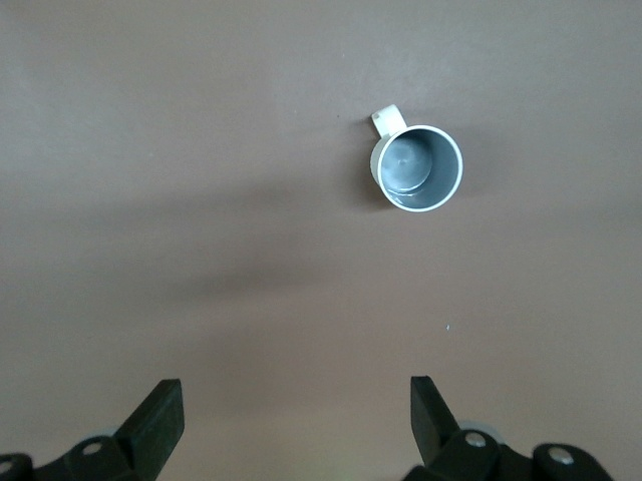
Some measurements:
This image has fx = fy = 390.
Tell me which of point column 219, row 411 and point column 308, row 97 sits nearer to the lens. point column 308, row 97
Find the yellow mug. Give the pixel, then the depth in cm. not found
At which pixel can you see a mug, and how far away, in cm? column 417, row 168, 44.9cm
